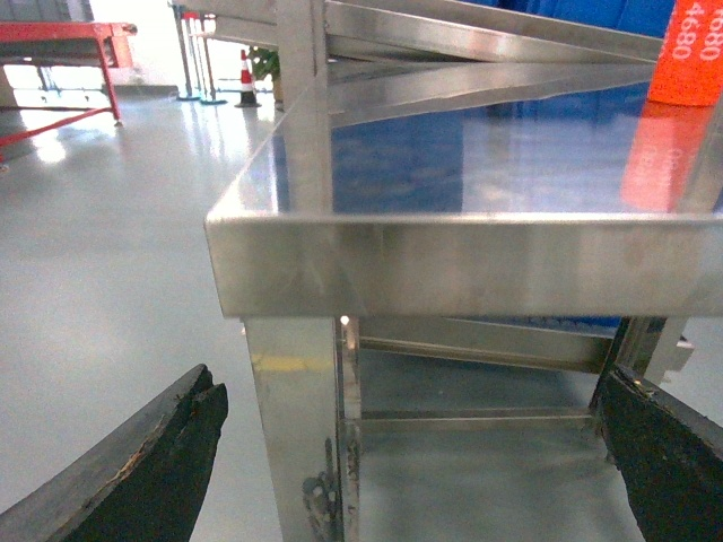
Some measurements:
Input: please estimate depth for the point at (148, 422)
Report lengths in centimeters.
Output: 7.7 cm
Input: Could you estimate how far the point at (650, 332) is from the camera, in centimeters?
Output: 83.0 cm
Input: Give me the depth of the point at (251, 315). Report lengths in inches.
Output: 6.8 in
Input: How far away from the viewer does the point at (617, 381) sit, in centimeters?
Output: 9.4 cm
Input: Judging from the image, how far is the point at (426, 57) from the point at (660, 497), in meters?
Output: 0.675 m
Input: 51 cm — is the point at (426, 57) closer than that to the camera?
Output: Nope
